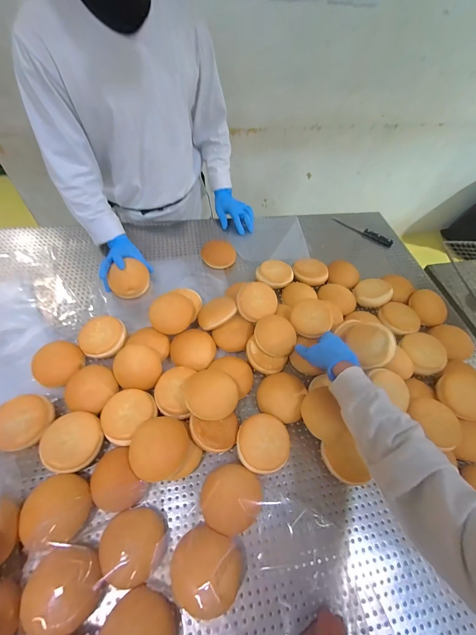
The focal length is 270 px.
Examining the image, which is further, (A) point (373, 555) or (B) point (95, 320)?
(B) point (95, 320)

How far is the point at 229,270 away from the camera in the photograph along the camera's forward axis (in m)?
0.81

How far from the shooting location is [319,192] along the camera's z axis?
179.9cm

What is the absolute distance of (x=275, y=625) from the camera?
40.4 cm

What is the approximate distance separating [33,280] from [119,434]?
20.44 inches

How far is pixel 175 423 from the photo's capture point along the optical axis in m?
0.48

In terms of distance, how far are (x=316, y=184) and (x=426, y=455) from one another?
1.77 metres

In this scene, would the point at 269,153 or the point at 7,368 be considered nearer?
the point at 7,368

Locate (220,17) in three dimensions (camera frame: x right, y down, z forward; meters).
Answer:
(-0.068, -1.189, 1.084)

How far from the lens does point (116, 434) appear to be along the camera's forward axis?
508mm

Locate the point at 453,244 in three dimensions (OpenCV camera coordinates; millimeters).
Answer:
(766, -259, 973)

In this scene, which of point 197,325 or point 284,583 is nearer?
point 284,583

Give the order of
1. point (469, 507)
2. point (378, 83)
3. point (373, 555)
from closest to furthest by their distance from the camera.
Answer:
point (469, 507)
point (373, 555)
point (378, 83)

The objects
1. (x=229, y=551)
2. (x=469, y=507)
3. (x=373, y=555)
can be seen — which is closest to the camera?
(x=469, y=507)

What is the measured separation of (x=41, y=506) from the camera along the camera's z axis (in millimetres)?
423

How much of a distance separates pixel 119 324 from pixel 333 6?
1552mm

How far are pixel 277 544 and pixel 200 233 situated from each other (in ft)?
2.66

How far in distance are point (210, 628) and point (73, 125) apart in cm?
101.0

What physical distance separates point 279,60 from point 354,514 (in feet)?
5.57

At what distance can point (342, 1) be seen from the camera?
1120 mm

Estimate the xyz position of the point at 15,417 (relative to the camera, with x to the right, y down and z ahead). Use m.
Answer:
(-0.406, 0.182, 0.497)

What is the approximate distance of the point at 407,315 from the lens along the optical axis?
2.293 feet

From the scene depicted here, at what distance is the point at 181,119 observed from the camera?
2.425 ft
